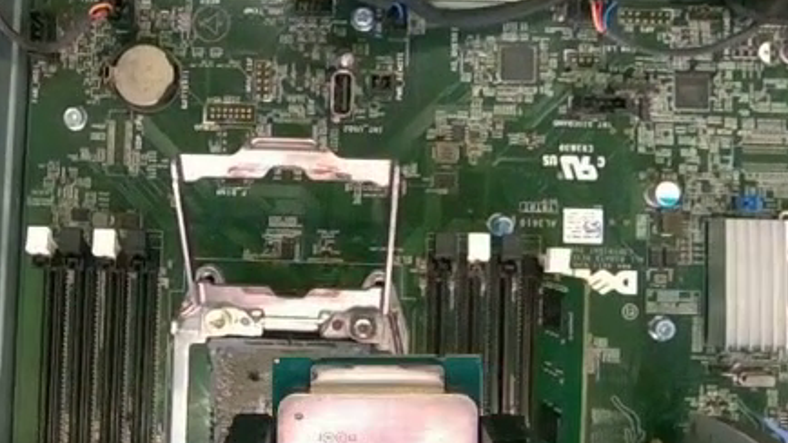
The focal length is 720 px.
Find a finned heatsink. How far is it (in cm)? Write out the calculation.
Location: (785, 282)
Endpoints: (786, 218), (786, 351)
Size in the image = 351 - 218 = 133 px
Real size ≈ 4.1 cm
Distance from the camera = focal length · real size / size in the image = 720 · 4.1 / 133 = 22.2 cm
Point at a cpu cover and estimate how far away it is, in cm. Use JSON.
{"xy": [285, 160], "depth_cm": 23.8}
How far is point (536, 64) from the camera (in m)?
0.24
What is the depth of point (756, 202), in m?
0.23
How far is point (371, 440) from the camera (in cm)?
15.0
